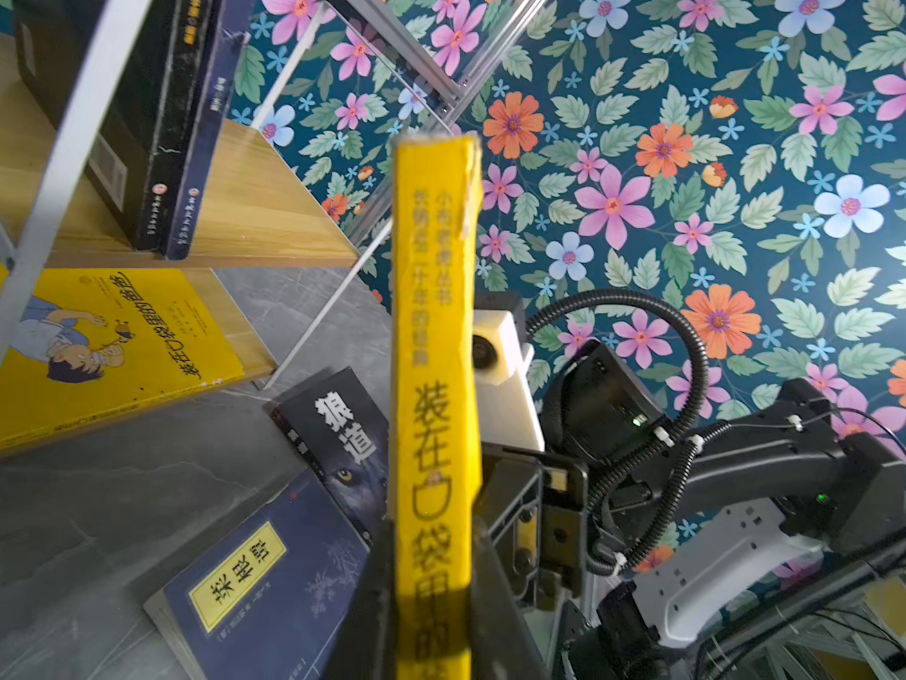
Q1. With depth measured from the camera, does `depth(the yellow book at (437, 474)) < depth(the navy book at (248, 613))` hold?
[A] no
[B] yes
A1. B

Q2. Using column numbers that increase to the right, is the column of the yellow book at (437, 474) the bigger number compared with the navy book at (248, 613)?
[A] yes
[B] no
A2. A

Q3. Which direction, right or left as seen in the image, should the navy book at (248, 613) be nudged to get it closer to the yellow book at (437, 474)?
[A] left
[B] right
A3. B

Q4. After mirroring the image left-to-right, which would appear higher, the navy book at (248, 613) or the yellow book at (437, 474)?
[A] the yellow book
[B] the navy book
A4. A

